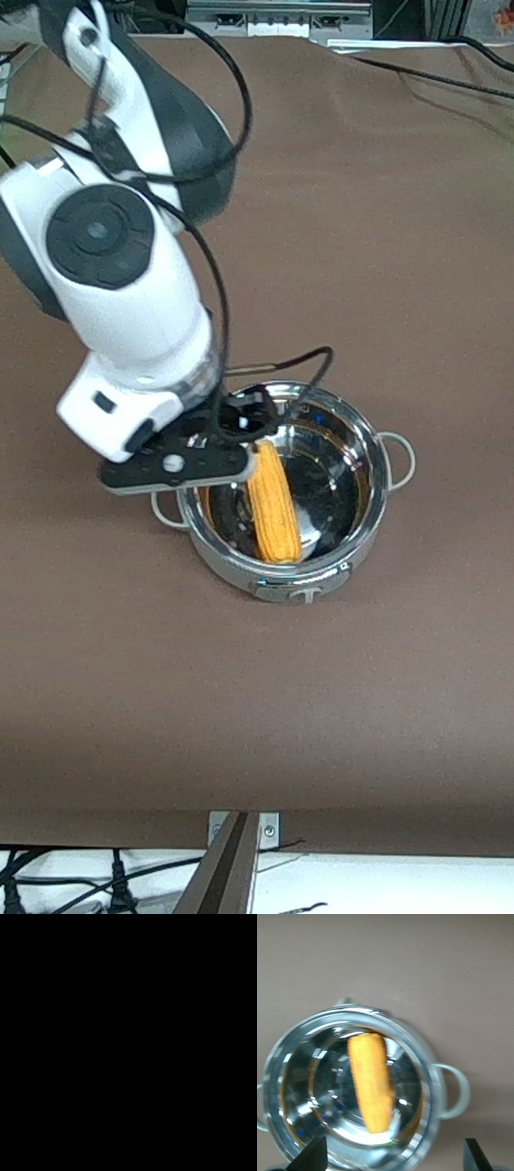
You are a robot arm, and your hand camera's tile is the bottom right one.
Operator: Sighting down the gripper, is the pot @ (417, 1155) within 30 mm of that line? (Y/N)
Robot: N
Operator: Robot, how far forward along the gripper's axis is the pot @ (417, 1155) from your fingertips? In mm, please. Leave out the unit.
Robot: 111
